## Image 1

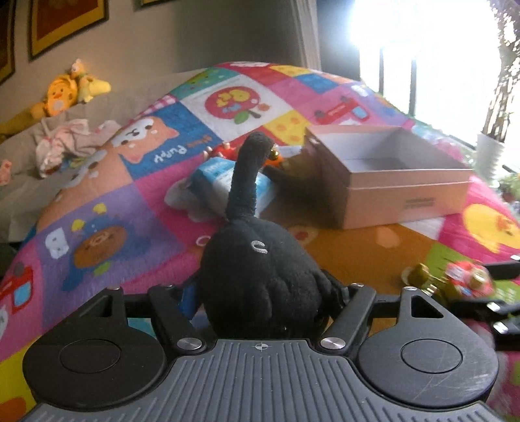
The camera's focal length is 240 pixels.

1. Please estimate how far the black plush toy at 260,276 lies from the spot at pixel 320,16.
1.296 m
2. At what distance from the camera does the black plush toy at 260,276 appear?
0.104 m
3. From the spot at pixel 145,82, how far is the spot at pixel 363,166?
1.184 m
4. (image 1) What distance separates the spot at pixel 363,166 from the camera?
0.391 m
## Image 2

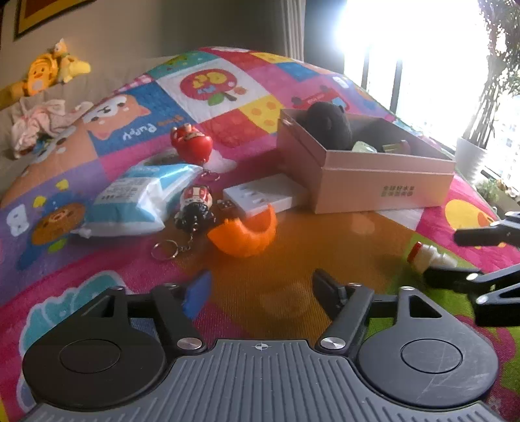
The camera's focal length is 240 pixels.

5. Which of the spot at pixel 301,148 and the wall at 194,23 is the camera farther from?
The wall at 194,23
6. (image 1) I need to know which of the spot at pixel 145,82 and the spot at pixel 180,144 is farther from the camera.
The spot at pixel 145,82
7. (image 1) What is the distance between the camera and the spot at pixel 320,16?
0.871 m
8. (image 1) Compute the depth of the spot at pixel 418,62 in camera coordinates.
1.922 m
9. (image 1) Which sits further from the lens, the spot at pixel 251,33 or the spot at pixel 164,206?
The spot at pixel 251,33
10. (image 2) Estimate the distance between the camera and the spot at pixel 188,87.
0.472 m
